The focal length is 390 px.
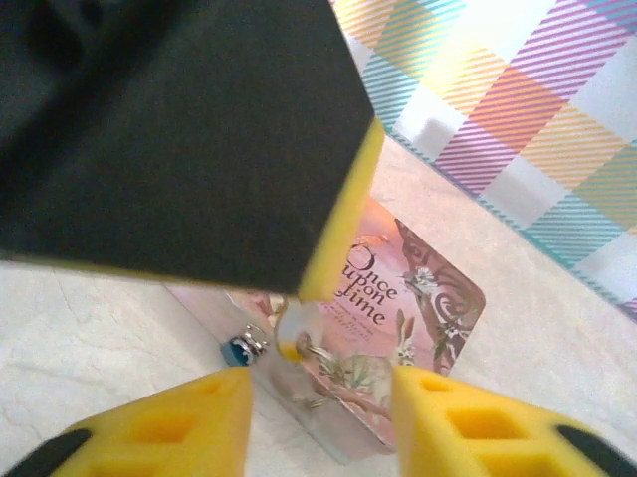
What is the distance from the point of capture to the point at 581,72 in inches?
18.20

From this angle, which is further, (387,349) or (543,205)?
(543,205)

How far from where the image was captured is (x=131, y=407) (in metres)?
0.071

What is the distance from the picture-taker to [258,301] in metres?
0.278

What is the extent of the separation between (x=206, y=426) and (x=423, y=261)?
312 mm

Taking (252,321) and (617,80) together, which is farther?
(617,80)

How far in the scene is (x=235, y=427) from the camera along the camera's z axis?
78 millimetres

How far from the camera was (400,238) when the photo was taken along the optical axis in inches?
14.22

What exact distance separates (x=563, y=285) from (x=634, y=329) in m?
0.112

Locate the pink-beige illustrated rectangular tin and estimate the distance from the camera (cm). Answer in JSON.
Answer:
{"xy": [423, 298], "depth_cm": 32.9}

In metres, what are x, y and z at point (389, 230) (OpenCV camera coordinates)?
(0.070, -0.009, 0.364)

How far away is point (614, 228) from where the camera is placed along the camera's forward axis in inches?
20.81

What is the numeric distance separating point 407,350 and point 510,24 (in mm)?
430

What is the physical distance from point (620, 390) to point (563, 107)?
0.350m

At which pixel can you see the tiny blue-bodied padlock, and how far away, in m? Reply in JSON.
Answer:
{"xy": [242, 350], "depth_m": 0.292}

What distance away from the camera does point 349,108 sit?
0.206 ft

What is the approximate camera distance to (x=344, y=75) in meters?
0.062

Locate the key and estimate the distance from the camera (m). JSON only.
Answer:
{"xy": [297, 332], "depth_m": 0.274}

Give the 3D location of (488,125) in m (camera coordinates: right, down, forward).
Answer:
(0.248, -0.163, 0.553)

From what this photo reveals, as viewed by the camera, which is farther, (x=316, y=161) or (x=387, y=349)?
(x=387, y=349)
